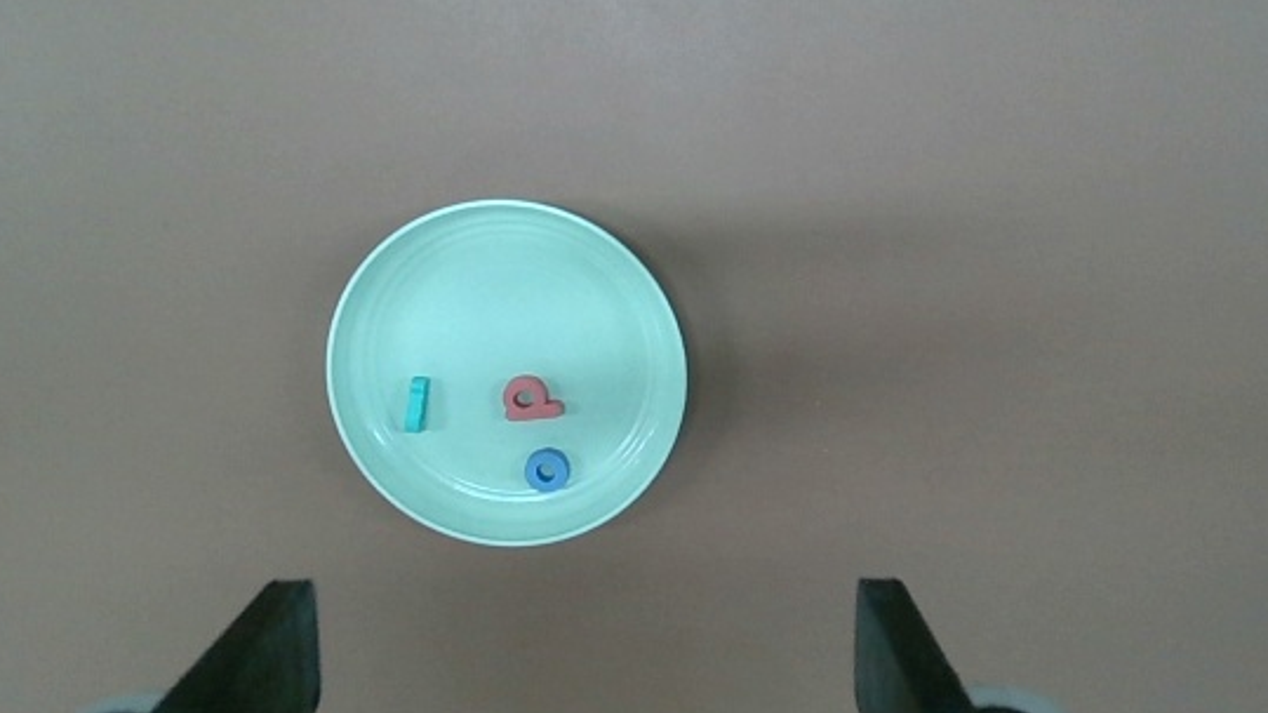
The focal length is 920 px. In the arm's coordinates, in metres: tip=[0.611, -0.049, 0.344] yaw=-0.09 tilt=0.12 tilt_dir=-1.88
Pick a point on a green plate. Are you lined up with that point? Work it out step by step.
Green plate: pixel (485, 292)
Where the gripper would land: (645, 234)
Gap right in the image ≈ -0.090 m
Gap up in the image ≈ -0.030 m
Image right, in the arm's axes = (cos(yaw), sin(yaw)) = (cos(-0.09), sin(-0.09)) = (0.996, -0.090)
Image up, in the arm's axes = (-sin(yaw), cos(yaw)) = (0.090, 0.996)
Move = gap right × image right + gap up × image up = -0.090 × (0.996, -0.090) + (-0.030) × (0.090, 0.996) = (-0.092, -0.022) m
Goal = tip + move = (0.611, -0.049) + (-0.092, -0.022) = (0.519, -0.071) m
Length of the move = √((-0.092)² + (-0.022)²) = 0.095 m
Lined up (within 0.02 m)? 0.095 ≥ 0.02, so no
